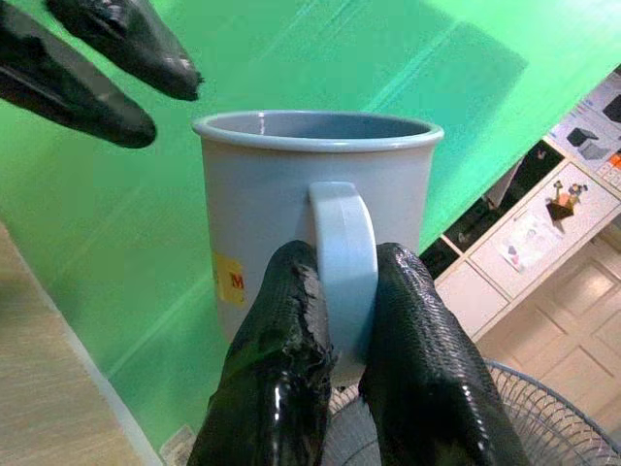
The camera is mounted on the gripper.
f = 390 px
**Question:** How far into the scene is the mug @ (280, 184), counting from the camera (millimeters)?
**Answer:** ~101 mm

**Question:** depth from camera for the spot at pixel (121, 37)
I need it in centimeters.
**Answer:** ~9.6 cm

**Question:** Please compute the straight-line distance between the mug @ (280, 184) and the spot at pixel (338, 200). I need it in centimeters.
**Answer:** ~1.9 cm

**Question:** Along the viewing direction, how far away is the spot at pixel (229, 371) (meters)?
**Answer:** ~0.062 m

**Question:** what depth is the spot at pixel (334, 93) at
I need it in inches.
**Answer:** ~9.7 in

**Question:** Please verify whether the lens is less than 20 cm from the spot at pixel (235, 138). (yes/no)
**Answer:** yes

